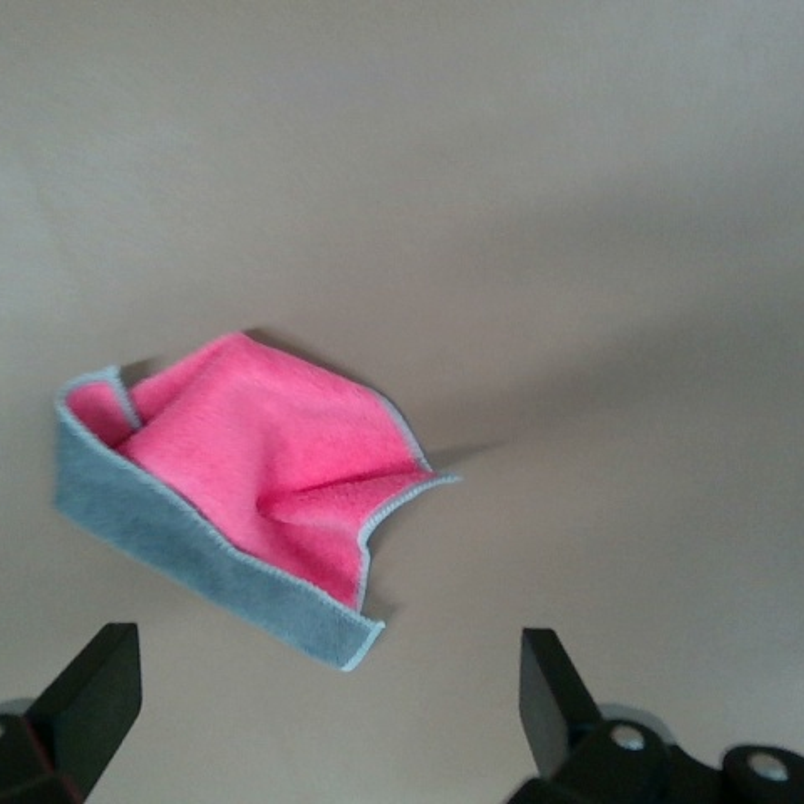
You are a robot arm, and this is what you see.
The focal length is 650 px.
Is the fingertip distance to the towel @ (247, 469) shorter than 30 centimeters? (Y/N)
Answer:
Y
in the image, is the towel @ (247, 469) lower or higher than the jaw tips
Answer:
higher
